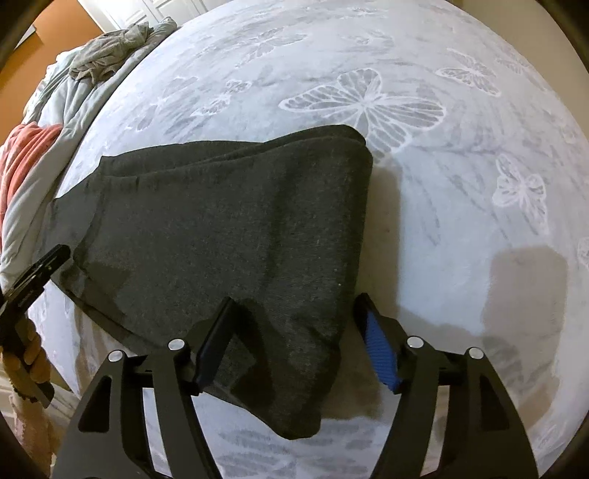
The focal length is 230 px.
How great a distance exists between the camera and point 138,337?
137 millimetres

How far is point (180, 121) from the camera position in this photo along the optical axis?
0.772 feet

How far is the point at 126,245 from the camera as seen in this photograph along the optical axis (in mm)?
171

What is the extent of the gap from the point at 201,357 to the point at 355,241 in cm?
8.9

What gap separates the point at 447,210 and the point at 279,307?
119 mm

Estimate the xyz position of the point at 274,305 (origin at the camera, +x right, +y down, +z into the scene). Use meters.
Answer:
(-0.010, 0.034, 0.114)

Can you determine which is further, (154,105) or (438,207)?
(154,105)

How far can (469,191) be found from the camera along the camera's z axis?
0.120 meters

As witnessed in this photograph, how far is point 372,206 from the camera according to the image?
136 millimetres

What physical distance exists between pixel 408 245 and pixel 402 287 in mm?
25

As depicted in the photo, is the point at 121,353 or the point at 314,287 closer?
the point at 121,353

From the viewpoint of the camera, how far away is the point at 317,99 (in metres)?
0.182

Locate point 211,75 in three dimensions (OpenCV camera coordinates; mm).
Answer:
(-126, -252, 266)

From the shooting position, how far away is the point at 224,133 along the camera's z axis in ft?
0.648

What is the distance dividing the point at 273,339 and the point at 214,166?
0.131m

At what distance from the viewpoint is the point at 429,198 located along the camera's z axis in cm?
12.7

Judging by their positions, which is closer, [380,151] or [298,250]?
[298,250]

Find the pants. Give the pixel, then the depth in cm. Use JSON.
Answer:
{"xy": [221, 228], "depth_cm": 14.3}
